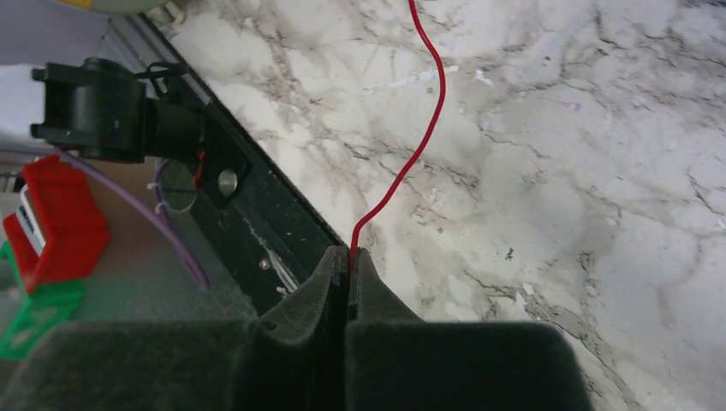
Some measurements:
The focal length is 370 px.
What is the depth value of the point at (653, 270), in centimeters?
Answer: 21.8 centimeters.
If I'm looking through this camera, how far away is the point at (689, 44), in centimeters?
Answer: 21.0 centimeters.
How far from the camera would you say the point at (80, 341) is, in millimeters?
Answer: 33 millimeters.
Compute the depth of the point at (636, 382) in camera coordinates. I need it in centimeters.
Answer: 22.3 centimeters.
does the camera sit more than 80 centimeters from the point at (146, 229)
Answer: No.
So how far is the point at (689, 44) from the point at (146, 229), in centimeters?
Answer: 57.8 centimeters.
